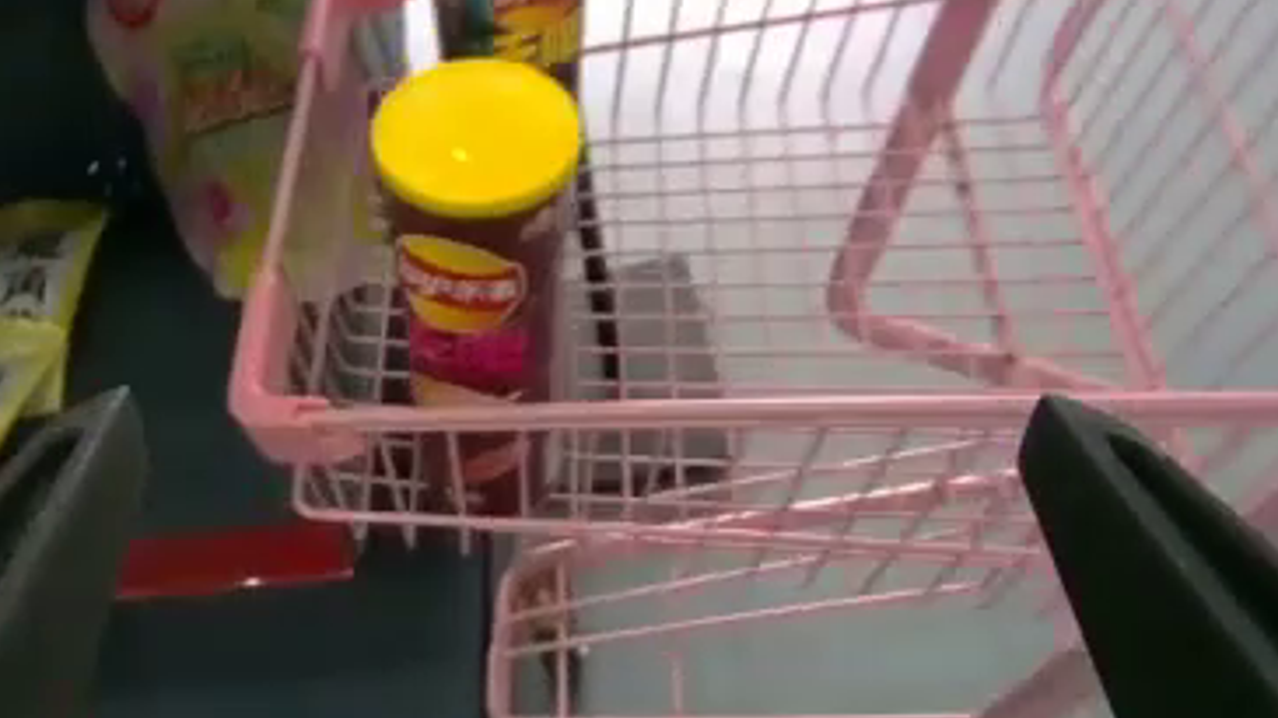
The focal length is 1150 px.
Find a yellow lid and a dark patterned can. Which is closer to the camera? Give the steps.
Yellow lid: pixel (474, 131), depth: about 36.7 cm
Dark patterned can: pixel (512, 29), depth: about 51.1 cm
Compare the depths: 36.7 < 51.1
Closer to the camera: yellow lid
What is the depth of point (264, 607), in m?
1.072
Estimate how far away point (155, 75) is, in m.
0.681
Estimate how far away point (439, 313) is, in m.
0.404
